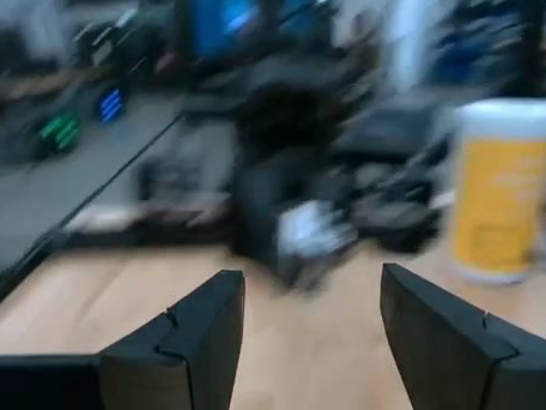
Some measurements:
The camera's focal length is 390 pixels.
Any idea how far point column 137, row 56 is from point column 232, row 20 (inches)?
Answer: 187.6
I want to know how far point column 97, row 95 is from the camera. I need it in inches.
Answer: 197.0
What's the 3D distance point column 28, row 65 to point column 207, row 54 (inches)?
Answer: 173.7
